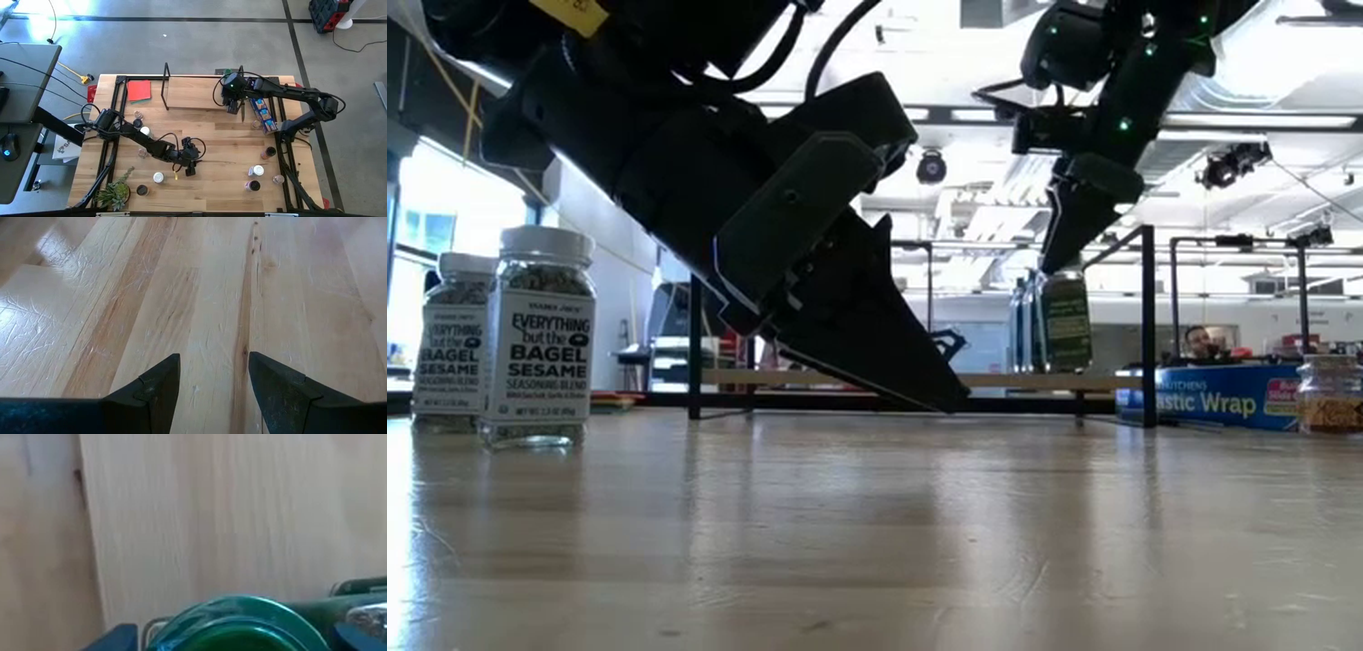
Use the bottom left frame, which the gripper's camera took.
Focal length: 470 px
How far does the surface at (x=317, y=469) lie from the point of view of this shot?
Looking through the camera, the surface at (x=317, y=469) is about 23.4 cm away.
Is the gap between the camera and the surface at (x=175, y=574) smaller than 10 cm?
No.
Depth to the surface at (x=68, y=640), please.
Looking through the camera, the surface at (x=68, y=640) is about 23.1 cm away.
How far from the camera would you say the surface at (x=236, y=545) is?
The surface at (x=236, y=545) lies at roughly 21.6 cm from the camera.
Estimate, in the real 3D scene, the distance from the surface at (x=175, y=574) to the surface at (x=298, y=554).
The surface at (x=175, y=574) and the surface at (x=298, y=554) are 6.1 cm apart.
How far off is the surface at (x=317, y=595) from whoever took this picture?
The estimated depth of the surface at (x=317, y=595) from the camera is 22.3 cm.
What's the distance to the surface at (x=298, y=554) from the camera position?
Along the camera's viewing axis, the surface at (x=298, y=554) is 22.4 cm out.
